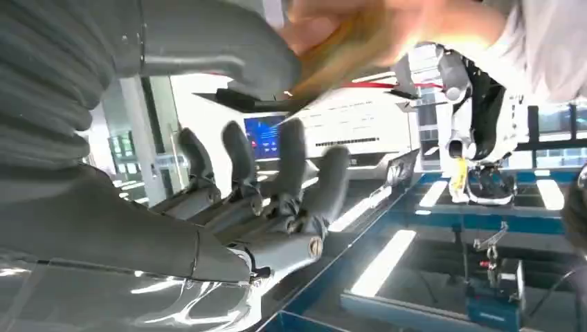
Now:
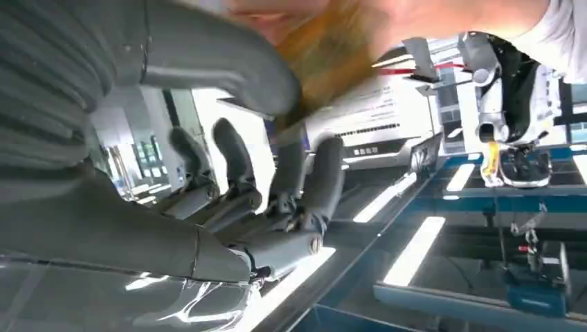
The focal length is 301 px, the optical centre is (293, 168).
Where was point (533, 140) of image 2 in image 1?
[498, 159]
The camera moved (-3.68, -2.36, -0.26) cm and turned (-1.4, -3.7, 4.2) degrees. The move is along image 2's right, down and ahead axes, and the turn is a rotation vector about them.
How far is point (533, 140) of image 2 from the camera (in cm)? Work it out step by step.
Match in image 1: (498, 159)
Lens distortion: small
Corrected for the turn = (498, 159) rotated by (1.4, 3.7, -4.2) degrees = (527, 135)
Parallax in x = 527 − 533 = -6 px, too small to triangulate
Depth by eye ≈ 154.8 cm
